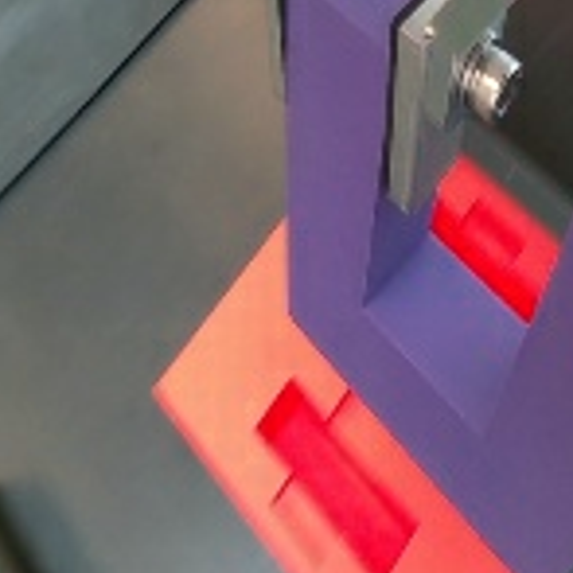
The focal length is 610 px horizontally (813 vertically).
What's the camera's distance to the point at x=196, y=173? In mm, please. Depth: 508 millimetres.
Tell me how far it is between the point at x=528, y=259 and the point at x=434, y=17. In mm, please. Somewhere around 314 millimetres.
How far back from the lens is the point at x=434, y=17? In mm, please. 107 millimetres from the camera.
